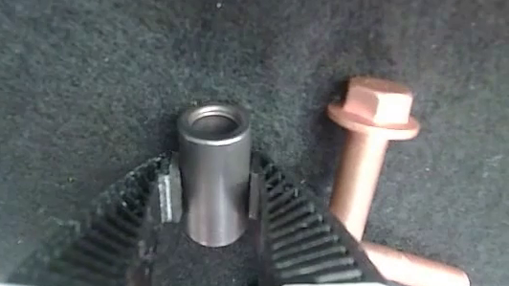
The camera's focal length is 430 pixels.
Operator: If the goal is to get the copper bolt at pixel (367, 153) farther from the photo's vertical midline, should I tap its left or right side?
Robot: left
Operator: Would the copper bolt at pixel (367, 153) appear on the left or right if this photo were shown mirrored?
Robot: left
